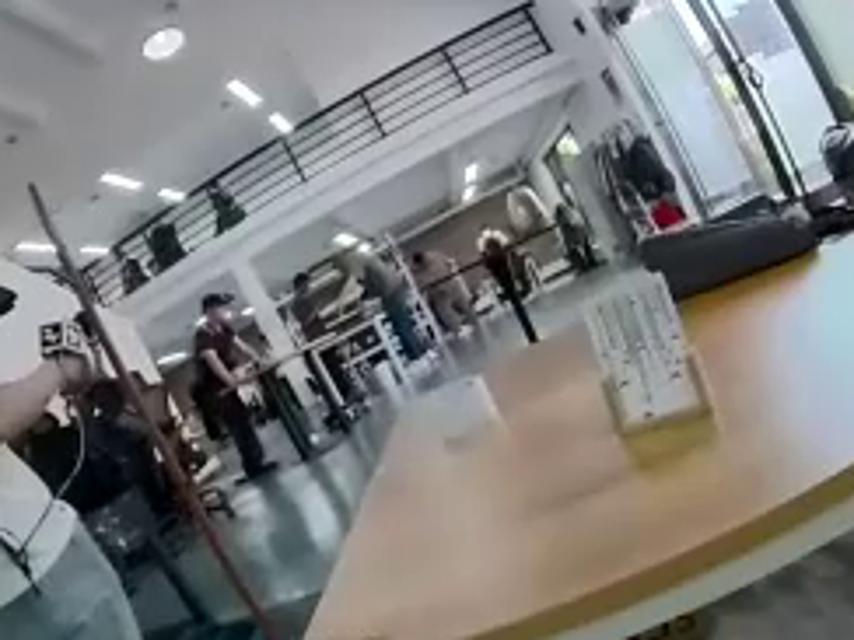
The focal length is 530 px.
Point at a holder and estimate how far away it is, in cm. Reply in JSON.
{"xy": [642, 354], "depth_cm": 49.4}
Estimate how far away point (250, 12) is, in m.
5.166
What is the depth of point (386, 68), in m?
5.967
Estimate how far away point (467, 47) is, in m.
5.803
